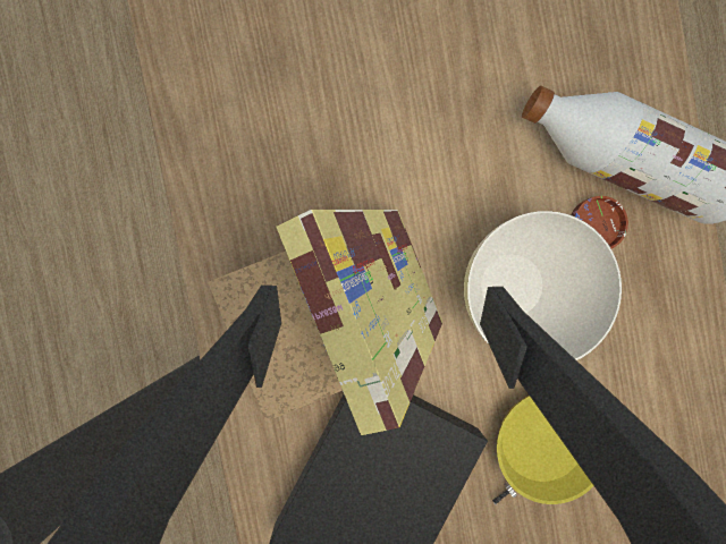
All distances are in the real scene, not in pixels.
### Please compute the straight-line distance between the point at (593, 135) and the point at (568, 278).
0.133 metres

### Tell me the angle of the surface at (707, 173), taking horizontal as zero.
22°

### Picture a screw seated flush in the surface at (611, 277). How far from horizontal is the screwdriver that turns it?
7°

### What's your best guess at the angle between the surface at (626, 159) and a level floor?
48°

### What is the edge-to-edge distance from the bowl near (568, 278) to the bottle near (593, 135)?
0.064 metres

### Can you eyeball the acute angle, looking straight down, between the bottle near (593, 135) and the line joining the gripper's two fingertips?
23°

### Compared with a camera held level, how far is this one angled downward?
88°

